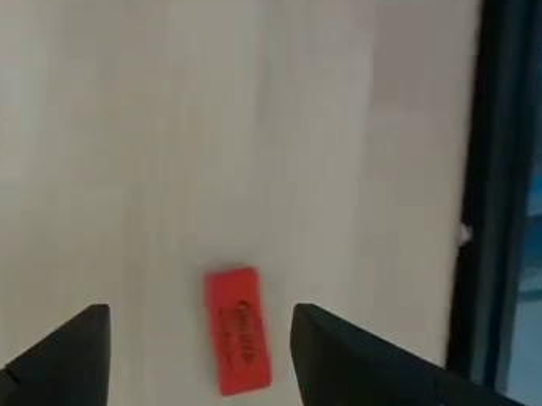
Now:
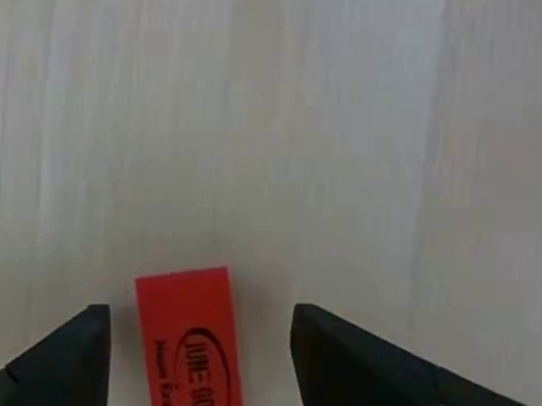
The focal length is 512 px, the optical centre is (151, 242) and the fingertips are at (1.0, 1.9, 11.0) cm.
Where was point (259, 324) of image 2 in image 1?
[274, 298]
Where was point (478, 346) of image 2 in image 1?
[390, 307]
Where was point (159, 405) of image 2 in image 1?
[221, 345]
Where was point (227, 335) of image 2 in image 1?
[257, 305]
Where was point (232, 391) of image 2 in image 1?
[261, 336]
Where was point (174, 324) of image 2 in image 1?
[228, 298]
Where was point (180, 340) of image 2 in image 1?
[232, 307]
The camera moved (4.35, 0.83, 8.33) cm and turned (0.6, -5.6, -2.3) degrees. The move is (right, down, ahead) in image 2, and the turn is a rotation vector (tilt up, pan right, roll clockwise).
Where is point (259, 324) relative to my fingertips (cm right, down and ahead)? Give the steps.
Same point in image 1: (274, 298)
Lens distortion: small
With the camera's turn undone = (274, 298) rotated by (-0.6, 5.6, 2.3) degrees = (326, 311)
Disparity in x = 326 - 259 = 67 px
Pixels from centre = 326 - 151 = 175 px
Depth = (focal length × move right - pixels from centre × move ahead) / disparity = (512 × 4.35 - 175 × 8.33) / 67 = (2227.2 - 1457.75) / 67 = 769.45 / 67 = 11.5 cm
Right of the camera = (x - centre x) × depth / focal length = (259 - 151) × 11.5 / 512 = 2.4 cm
Down from the camera = (y - centre y) × depth / focal length = (324 - 242) × 11.5 / 512 = 1.8 cm
From the fingertips = (right, down, depth) - fingertips = (2.4, 1.8, 11.5) - (1.0, 1.9, 11.0) = (1.4, -0.1, 0.5) cm
Would the fingertips close on that exact spot? maybe
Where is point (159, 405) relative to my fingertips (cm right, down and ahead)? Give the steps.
Same point in image 1: (221, 345)
Lens distortion: small
With the camera's turn undone = (221, 345) rotated by (-0.6, 5.6, 2.3) degrees = (269, 356)
Disparity in x = 269 - 159 = 110 px
Pixels from centre = 269 - 151 = 118 px
Depth = (focal length × move right - pixels from centre × move ahead) / disparity = (512 × 4.35 - 118 × 8.33) / 110 = (2227.2 - 982.94) / 110 = 1244.26 / 110 = 11.3 cm
Right of the camera = (x - centre x) × depth / focal length = (159 - 151) × 11.3 / 512 = 0.2 cm
Down from the camera = (y - centre y) × depth / focal length = (405 - 242) × 11.3 / 512 = 3.6 cm
From the fingertips = (right, down, depth) - fingertips = (0.2, 3.6, 11.3) - (1.0, 1.9, 11.0) = (-0.8, 1.7, 0.3) cm
Would the fingertips close on that exact spot? maybe
